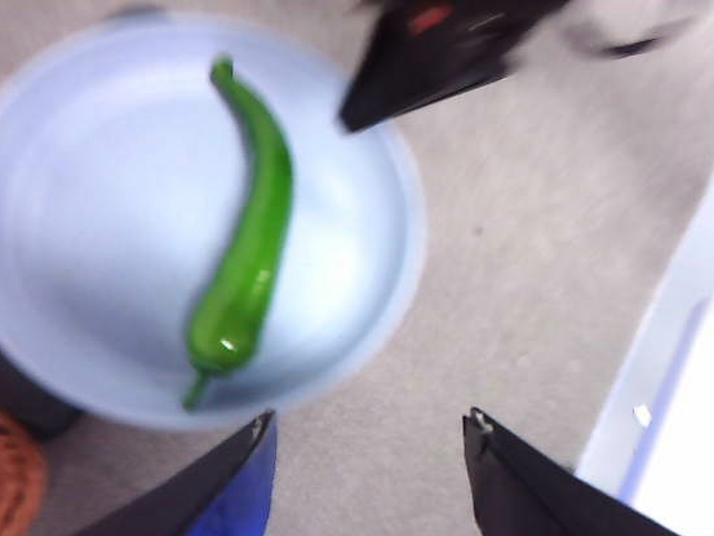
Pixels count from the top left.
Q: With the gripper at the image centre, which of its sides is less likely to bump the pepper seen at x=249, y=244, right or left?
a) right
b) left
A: a
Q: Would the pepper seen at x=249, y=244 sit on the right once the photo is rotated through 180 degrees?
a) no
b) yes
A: b
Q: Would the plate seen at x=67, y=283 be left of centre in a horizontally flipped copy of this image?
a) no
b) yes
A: a
